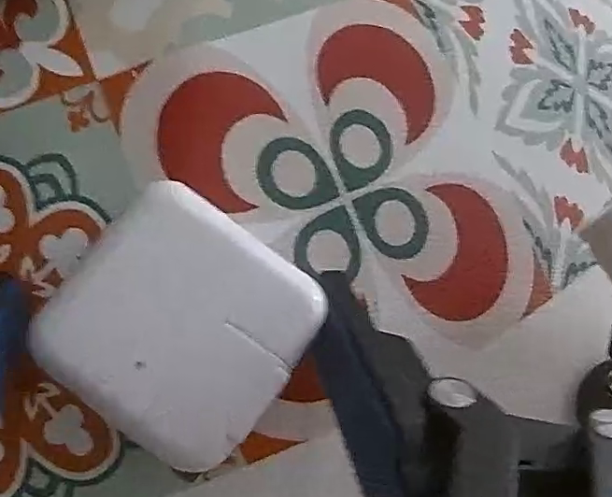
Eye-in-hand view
Is the spot at pixel (x=500, y=476) less than 3 centimetres from the camera? Return a boolean.
Answer:
false
Is the spot at pixel (x=343, y=119) less than 20 centimetres from the camera? Return a boolean.
Answer:
true
Is the spot at pixel (x=440, y=344) less than 10 centimetres from the camera? Return a boolean.
Answer:
false
Is the spot at pixel (x=443, y=291) less than 20 centimetres from the camera? Return a boolean.
Answer:
true
